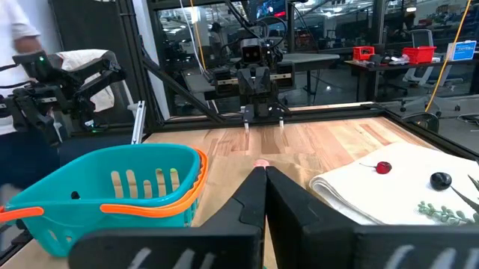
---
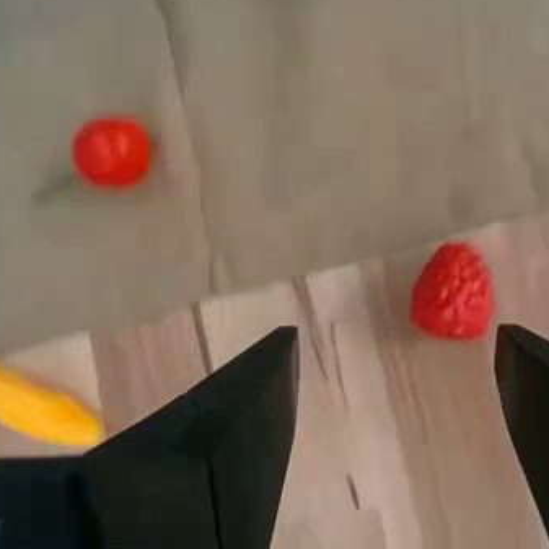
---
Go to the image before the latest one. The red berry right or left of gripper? right
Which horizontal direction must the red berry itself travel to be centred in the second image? left
